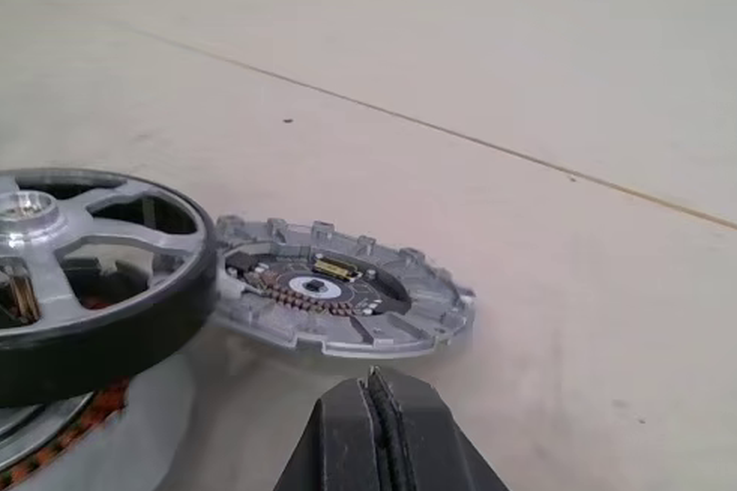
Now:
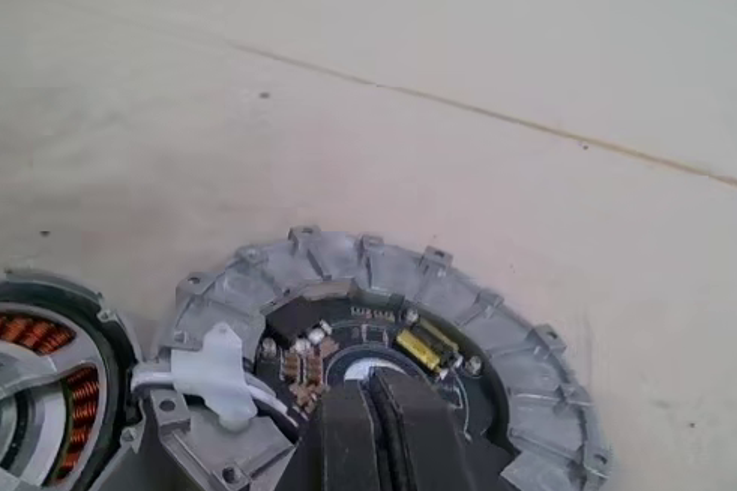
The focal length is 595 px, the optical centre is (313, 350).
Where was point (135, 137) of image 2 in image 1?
[170, 154]
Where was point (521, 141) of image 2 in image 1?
[516, 172]
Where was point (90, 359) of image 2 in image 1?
hidden
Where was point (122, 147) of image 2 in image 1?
[158, 163]
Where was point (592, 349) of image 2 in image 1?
[563, 355]
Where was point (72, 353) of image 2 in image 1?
hidden
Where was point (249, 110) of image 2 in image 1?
[273, 133]
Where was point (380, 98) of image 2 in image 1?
[392, 127]
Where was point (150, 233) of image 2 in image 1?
hidden
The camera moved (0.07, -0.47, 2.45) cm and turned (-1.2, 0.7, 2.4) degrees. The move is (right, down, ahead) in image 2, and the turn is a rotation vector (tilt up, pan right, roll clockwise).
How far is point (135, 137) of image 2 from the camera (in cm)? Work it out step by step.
Match in image 1: (170, 154)
Lens distortion: small
Without the rotation = (170, 154) rotated by (1.2, -0.7, -2.4) degrees = (153, 146)
Parallax in x = 153 - 135 = 18 px
Pixels from centre = 153 - 313 = -160 px
Depth = (focal length * move right - pixels from centre * move ahead) / parallax = (595 * 0.07 - (-160) * 2.45) / 18 = (41.65 - (-392)) / 18 = 433.65 / 18 = 24.1 cm
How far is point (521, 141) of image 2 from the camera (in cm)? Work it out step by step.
Match in image 1: (516, 172)
Lens distortion: small
Without the rotation = (516, 172) rotated by (1.2, -0.7, -2.4) degrees = (501, 151)
Parallax in x = 501 - 521 = -20 px
Pixels from centre = 501 - 313 = 188 px
Depth = (focal length * move right - pixels from centre * move ahead) / parallax = (595 * 0.07 - 188 * 2.45) / (-20) = (41.65 - 460.6) / (-20) = -418.95 / (-20) = 20.9 cm
